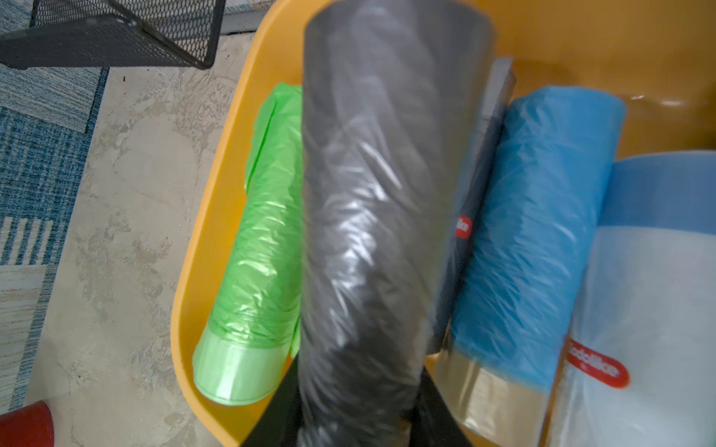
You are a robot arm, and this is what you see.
From the end effector fingertips to the green roll it is 6 centimetres.
